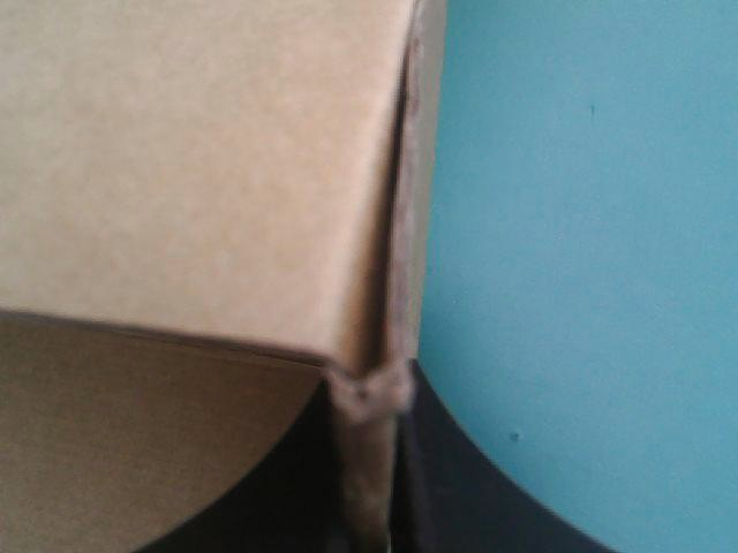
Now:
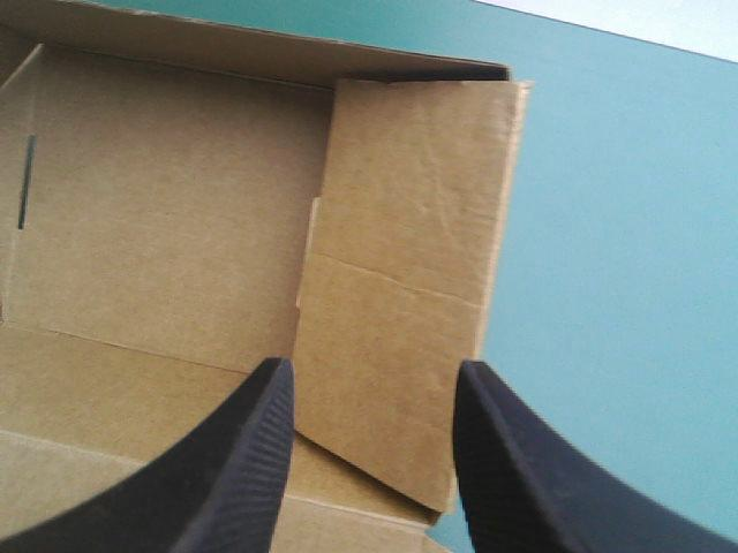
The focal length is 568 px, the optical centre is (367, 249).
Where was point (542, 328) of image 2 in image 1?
[654, 291]
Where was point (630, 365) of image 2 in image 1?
out of view
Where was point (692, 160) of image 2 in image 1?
out of view
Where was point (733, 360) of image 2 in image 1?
out of view
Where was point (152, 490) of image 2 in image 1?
on the gripper
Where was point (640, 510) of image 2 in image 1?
on the gripper
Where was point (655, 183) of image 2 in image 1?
out of view
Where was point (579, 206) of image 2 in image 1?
[719, 113]
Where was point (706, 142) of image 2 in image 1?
out of view
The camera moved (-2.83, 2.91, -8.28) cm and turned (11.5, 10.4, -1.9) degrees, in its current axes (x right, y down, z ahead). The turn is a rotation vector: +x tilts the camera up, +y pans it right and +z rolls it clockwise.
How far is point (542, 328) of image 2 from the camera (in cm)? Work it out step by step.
Match in image 1: (654, 291)
Lens distortion: small
Without the rotation = (654, 291) rotated by (-11.5, -10.4, 1.9) degrees = (538, 410)
Disparity in y = 410 - 328 = 82 px
Pixels from centre = 410 - 249 = 161 px
Depth = (focal length × move down - pixels from centre × move ahead) / disparity = (568 × 2.91 - 161 × (-8.28)) / 82 = (1652.88 - (-1333.08)) / 82 = 2985.96 / 82 = 36.4 cm
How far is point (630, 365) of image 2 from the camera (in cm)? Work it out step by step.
Match in image 1: out of view, so can't triangulate
Depth by eye ≈ 35.3 cm
